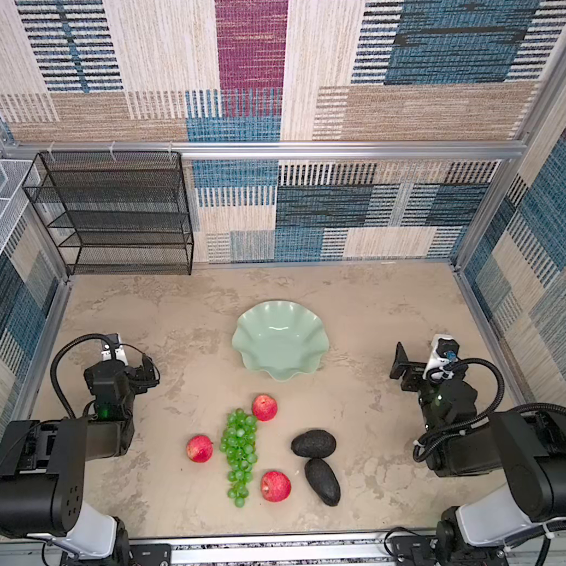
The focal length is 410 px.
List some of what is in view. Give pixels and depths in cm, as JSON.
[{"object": "green fake grape bunch", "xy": [239, 441], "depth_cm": 85.1}, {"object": "black wire shelf rack", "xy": [106, 213], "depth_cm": 112.9}]
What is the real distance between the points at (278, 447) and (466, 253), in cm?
82.1
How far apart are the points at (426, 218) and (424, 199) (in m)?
0.067
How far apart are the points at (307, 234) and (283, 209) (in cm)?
11.7
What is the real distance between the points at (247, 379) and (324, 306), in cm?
34.7
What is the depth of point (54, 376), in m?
0.724
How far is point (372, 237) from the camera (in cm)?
122.1
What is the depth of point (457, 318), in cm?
111.8
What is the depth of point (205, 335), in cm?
108.0
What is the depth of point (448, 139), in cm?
97.7
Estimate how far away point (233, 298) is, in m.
1.160
